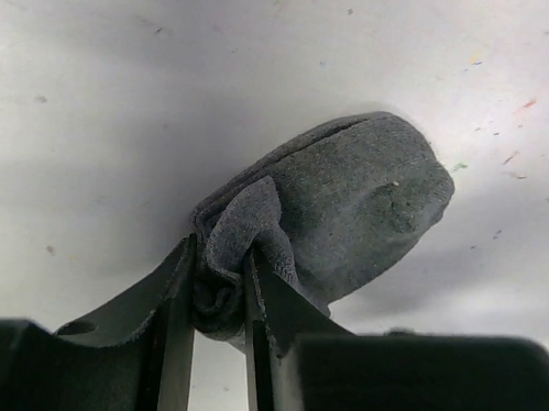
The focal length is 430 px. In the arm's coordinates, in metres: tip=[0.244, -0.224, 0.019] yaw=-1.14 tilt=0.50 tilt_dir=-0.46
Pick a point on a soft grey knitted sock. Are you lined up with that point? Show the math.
Soft grey knitted sock: at (340, 201)
Where the gripper would land: (222, 249)
Error right in the picture: about 0.044 m
Error up in the picture: about 0.010 m
Picture right, in the arm's axes = (cos(yaw), sin(yaw)) = (cos(-1.14), sin(-1.14)) = (0.418, -0.909)
Picture up, in the arm's axes = (-sin(yaw), cos(yaw)) = (0.909, 0.418)
Move = error right * picture right + error up * picture up = 0.044 * (0.418, -0.909) + 0.010 * (0.909, 0.418) = (0.027, -0.036) m
New position = tip + move = (0.244, -0.224) + (0.027, -0.036) = (0.271, -0.260) m
Length of the move = sqrt(0.027^2 + (-0.036)^2) = 0.045 m
Lined up (within 0.02 m)? 0.045 >= 0.02, so no
